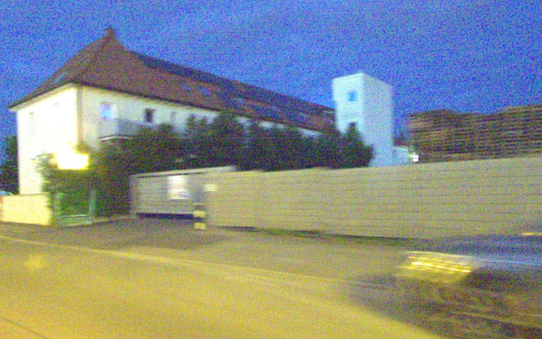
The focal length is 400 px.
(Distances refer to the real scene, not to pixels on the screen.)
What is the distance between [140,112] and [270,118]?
13659mm

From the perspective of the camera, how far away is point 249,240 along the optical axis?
10.7 meters

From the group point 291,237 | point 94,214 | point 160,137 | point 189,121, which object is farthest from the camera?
point 189,121

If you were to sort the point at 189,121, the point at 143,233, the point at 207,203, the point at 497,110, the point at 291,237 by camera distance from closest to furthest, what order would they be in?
the point at 291,237, the point at 143,233, the point at 207,203, the point at 497,110, the point at 189,121

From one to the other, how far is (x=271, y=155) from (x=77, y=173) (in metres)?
17.1

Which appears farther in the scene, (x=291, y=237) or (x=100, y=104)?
(x=100, y=104)

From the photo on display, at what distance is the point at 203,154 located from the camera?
25771mm

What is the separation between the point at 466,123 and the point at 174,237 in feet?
44.3

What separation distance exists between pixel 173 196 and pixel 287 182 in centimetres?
842

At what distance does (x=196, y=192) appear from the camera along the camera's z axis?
18.5 m

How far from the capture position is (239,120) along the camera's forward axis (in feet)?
93.8

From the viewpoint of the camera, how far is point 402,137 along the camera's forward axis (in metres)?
66.9

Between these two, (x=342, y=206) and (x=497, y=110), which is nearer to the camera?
(x=342, y=206)

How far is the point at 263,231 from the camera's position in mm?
12243

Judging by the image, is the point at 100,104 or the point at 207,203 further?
the point at 100,104

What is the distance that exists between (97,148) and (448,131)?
1660cm

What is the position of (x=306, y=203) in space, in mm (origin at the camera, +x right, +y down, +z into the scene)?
(1104, 1028, 12684)

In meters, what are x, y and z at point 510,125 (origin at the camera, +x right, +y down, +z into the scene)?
(9.58, -1.69, 17.14)

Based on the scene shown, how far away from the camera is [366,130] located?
149 feet

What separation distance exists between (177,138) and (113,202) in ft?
17.8

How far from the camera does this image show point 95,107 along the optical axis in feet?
75.6

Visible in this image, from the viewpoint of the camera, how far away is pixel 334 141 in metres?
39.1

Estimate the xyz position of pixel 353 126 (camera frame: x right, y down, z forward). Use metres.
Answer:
(8.40, -4.19, 42.20)
